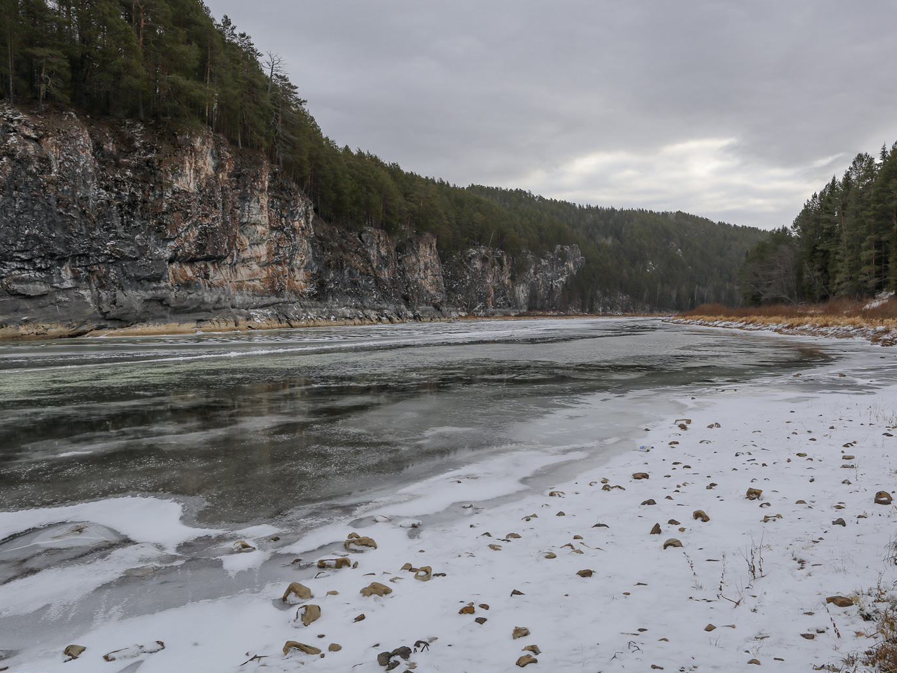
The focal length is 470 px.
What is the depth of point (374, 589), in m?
3.656
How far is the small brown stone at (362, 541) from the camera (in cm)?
452.7
